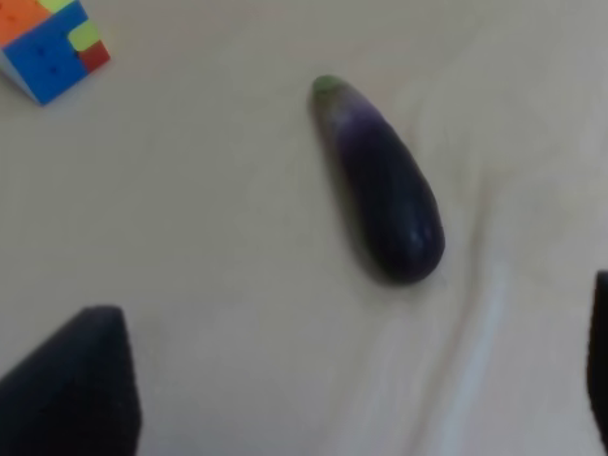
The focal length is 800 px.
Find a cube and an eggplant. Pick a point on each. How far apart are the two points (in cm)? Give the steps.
Cube: pixel (47, 42), depth ≈ 49.1 cm
Eggplant: pixel (393, 207), depth ≈ 41.4 cm
Difference in the image plane ≈ 23.4 cm
Depth difference = 49.1 − 41.4 = 7.7 cm
Straight-line distance = √(difference in the image plane² + depth difference²) = √(23.4² + 7.7²) = 24.6 cm
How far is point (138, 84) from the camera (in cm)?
51.7
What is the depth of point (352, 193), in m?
0.438
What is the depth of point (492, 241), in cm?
42.8
